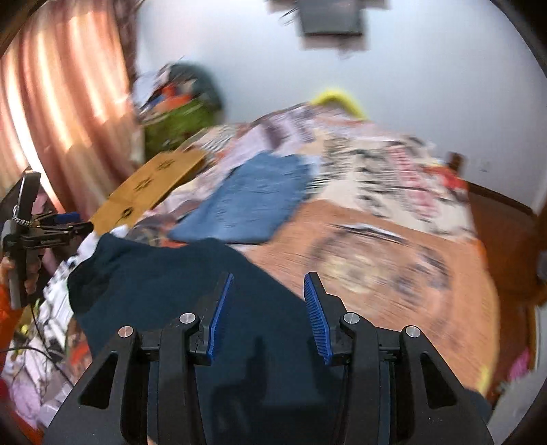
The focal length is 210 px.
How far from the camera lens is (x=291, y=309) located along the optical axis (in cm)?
19.9

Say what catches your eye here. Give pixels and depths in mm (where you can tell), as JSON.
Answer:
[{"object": "printed bedspread", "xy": [392, 246], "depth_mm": 281}, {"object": "pink-brown curtain", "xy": [58, 112]}]

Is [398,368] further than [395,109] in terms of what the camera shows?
No

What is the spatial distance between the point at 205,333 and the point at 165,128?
1656mm

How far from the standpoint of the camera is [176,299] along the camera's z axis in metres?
0.223

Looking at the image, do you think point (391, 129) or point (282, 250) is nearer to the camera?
point (282, 250)

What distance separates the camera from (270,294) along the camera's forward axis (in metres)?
0.215

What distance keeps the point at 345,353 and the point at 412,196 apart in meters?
0.425

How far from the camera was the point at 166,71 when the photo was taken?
1202 mm

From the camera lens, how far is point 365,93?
3.448 ft

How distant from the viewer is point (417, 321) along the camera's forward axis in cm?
20.8

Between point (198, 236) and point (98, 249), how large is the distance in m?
0.239

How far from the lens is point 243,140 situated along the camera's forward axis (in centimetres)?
69.7

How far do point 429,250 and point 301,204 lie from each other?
9.83 inches

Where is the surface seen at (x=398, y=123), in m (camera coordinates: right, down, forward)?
(0.882, -0.705, 1.085)

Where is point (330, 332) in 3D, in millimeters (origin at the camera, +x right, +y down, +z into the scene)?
(24, 40, 71)

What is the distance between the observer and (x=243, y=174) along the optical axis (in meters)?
0.505

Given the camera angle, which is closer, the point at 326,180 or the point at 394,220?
the point at 394,220
